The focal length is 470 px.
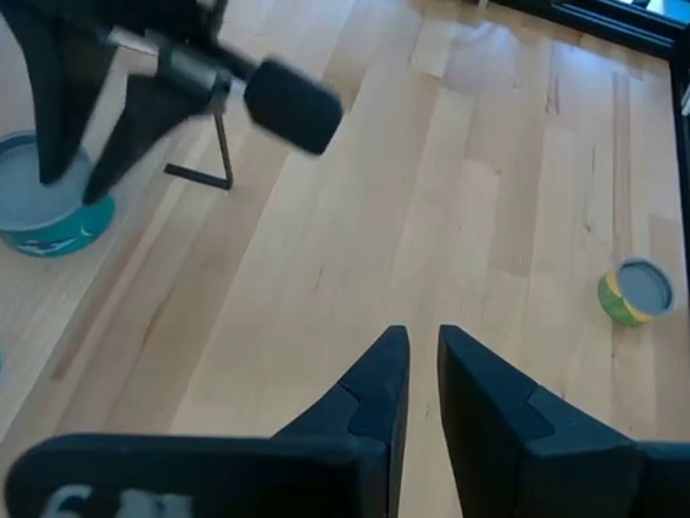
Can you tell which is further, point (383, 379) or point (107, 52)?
point (107, 52)

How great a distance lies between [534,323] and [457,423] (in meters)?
0.407

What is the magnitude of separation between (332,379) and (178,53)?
29.0 centimetres

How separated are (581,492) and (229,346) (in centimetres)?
39.1

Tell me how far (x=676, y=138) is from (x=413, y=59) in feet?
1.232

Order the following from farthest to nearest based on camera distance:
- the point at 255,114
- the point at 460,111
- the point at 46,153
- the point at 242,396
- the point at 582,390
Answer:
the point at 460,111, the point at 582,390, the point at 242,396, the point at 46,153, the point at 255,114

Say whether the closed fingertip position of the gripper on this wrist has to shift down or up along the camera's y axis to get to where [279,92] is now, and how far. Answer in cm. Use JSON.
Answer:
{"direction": "up", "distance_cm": 8.7}

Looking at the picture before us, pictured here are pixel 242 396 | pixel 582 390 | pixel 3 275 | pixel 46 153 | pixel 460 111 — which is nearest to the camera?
pixel 46 153

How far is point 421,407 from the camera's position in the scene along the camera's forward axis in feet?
1.330

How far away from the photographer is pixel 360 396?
69 millimetres

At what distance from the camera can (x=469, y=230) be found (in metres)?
0.492

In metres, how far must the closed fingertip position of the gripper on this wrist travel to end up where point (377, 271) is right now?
0.351

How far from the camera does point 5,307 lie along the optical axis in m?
0.261

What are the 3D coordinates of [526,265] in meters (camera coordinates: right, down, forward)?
(0.194, 0.007, 0.483)

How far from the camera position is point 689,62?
2.120ft

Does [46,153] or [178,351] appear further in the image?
[178,351]

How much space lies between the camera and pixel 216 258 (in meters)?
0.446

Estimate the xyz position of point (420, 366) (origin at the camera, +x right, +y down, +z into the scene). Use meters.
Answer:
(0.069, 0.098, 0.422)

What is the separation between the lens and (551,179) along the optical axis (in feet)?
1.765

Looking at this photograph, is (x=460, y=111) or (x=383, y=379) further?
(x=460, y=111)

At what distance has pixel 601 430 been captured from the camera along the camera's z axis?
58 millimetres

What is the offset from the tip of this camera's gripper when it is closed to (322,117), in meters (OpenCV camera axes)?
(-0.027, -0.079, 0.086)

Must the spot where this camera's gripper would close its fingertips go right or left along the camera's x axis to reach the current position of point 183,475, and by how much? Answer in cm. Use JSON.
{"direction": "left", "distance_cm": 3.0}

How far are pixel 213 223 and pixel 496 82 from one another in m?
0.405

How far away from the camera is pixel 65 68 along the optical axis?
202 mm

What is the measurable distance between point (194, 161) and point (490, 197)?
0.321 m

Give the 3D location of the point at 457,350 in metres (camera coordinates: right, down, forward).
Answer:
(0.022, 0.018, 0.088)
